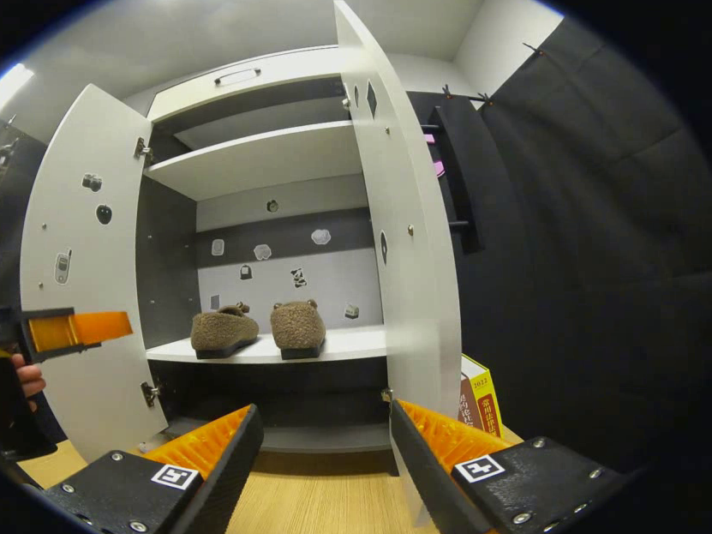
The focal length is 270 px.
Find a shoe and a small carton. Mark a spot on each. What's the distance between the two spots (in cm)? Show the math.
Shoe: pixel (296, 321), depth ~ 36.5 cm
Small carton: pixel (479, 413), depth ~ 38.6 cm
Gap in the image plane ~ 39.9 cm
Depth gap = 38.6 - 36.5 = 2.1 cm
Distance = sqrt(gap in the image plane**2 + depth gap**2) = sqrt(39.9**2 + 2.1**2) = 40.0 cm
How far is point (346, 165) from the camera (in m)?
0.63
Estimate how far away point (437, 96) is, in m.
0.83
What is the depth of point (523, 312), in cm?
72.3
